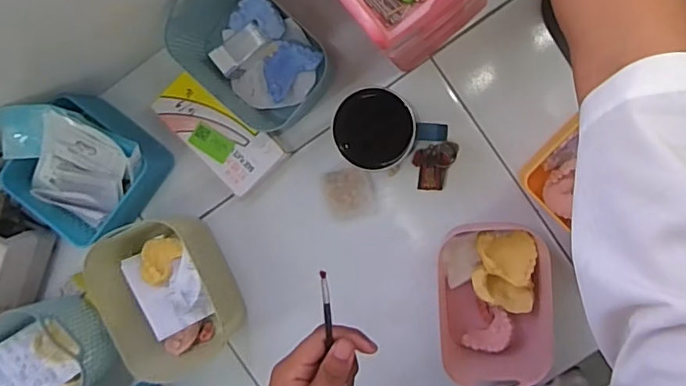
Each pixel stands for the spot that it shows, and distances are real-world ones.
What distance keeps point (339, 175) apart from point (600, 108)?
0.372m

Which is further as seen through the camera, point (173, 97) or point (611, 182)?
point (173, 97)

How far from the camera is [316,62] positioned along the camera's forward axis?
1.999 feet

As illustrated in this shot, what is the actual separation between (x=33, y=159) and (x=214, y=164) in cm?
20.2

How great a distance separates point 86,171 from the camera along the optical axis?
0.656 m

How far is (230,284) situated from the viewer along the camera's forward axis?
0.663m

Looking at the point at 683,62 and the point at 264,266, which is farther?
the point at 264,266

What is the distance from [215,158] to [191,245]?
102 millimetres

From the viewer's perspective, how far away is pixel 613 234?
0.899 ft

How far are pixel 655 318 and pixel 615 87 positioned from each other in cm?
13.3

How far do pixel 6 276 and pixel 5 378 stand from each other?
10.7 centimetres

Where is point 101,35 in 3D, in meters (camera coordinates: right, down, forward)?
(-0.273, -0.182, 0.642)

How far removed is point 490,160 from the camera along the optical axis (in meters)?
0.606

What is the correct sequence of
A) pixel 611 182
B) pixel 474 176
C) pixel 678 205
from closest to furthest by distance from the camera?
pixel 678 205
pixel 611 182
pixel 474 176

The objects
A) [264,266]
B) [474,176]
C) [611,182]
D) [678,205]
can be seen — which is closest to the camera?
[678,205]

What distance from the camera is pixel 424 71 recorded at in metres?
0.604

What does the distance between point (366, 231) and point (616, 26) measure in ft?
1.317

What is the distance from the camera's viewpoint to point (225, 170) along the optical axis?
644 millimetres

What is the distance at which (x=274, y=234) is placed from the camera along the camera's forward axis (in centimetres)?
66.9

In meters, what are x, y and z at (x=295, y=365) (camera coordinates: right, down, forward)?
(-0.034, 0.133, 0.434)

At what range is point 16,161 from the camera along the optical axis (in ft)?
2.137

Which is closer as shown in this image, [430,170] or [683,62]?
[683,62]

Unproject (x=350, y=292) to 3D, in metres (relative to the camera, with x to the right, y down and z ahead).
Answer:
(0.012, 0.119, 0.656)
